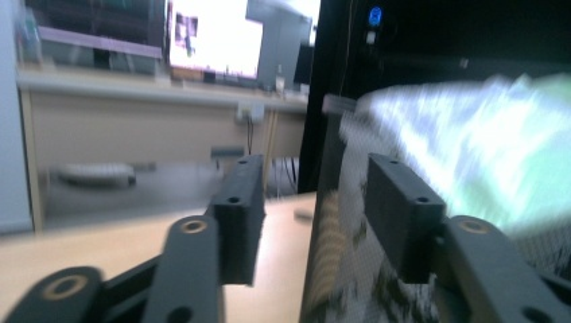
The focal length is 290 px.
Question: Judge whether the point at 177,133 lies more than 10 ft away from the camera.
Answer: Nope.

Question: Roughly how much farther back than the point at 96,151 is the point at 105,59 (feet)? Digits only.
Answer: 0.9

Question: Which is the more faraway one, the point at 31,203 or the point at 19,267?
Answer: point at 31,203

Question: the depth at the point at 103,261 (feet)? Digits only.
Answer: 1.3

